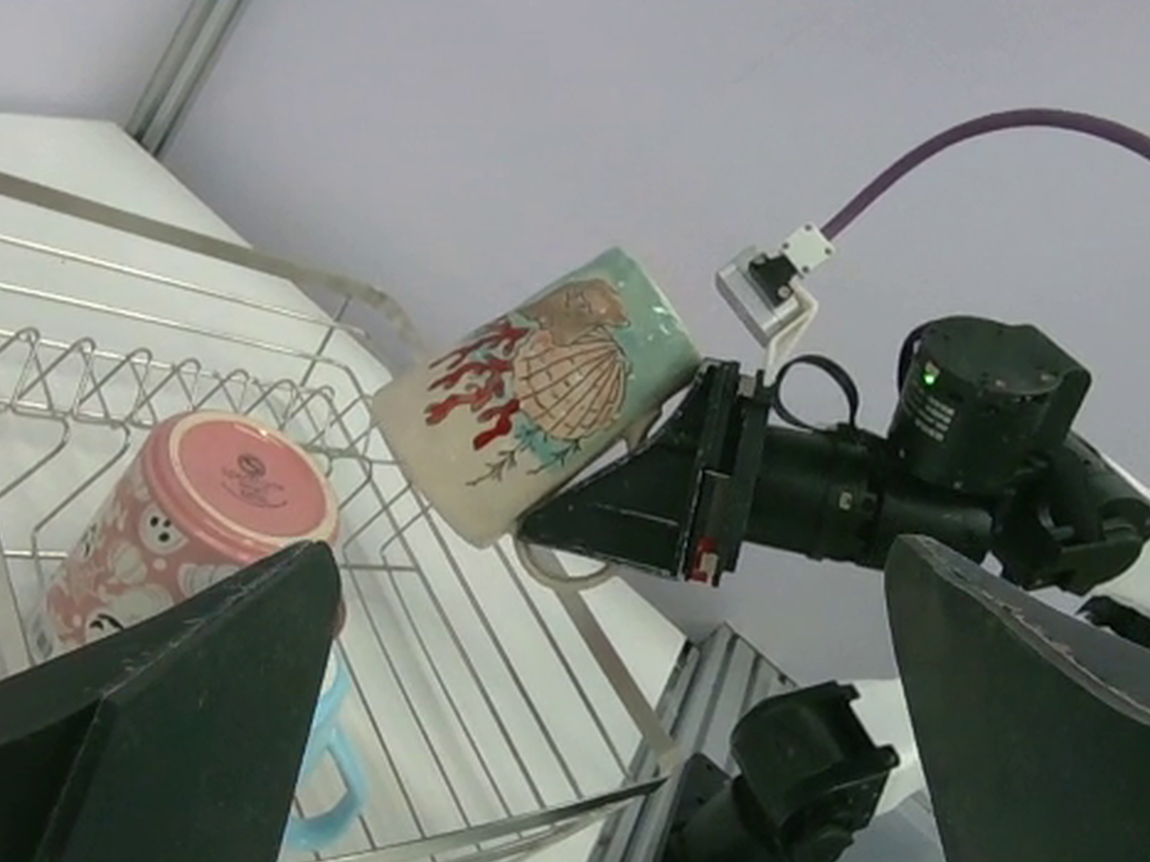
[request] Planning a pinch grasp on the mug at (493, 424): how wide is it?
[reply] ~7.7 cm
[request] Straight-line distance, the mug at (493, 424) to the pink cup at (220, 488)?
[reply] ~11.5 cm
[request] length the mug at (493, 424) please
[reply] ~13.8 cm
